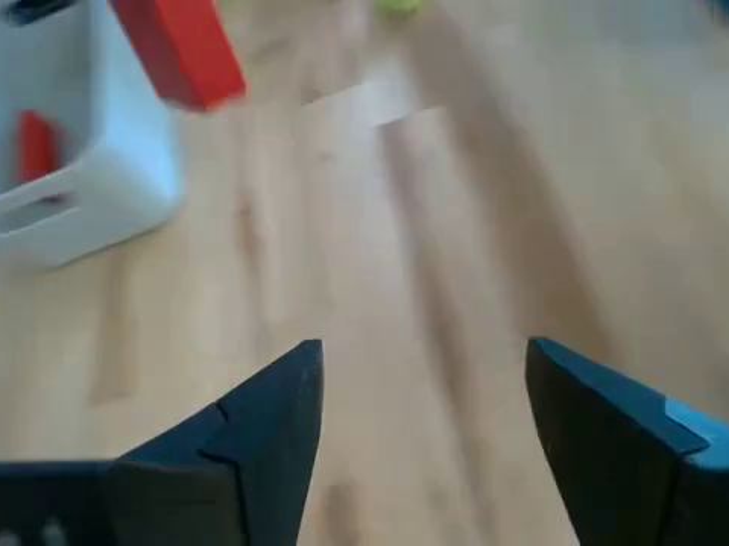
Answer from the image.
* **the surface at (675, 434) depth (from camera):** 6.2 cm
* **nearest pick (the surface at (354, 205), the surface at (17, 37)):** the surface at (354, 205)
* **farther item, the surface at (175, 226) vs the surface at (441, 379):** the surface at (175, 226)
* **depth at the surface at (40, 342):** 33.5 cm
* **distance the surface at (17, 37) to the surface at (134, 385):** 29.3 cm
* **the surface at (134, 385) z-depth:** 30.1 cm
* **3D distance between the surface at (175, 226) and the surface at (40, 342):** 11.8 cm
